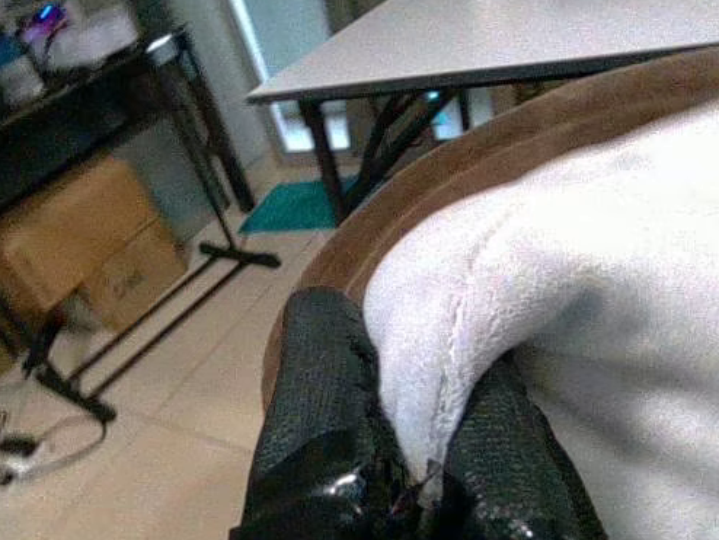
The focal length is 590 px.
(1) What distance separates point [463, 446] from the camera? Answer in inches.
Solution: ~2.4in
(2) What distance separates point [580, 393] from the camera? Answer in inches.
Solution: ~3.4in
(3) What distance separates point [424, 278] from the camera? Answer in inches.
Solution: ~2.9in
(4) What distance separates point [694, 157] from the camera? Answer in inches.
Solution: ~4.5in
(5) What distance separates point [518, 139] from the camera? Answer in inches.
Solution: ~21.6in
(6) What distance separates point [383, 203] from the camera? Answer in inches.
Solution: ~22.2in
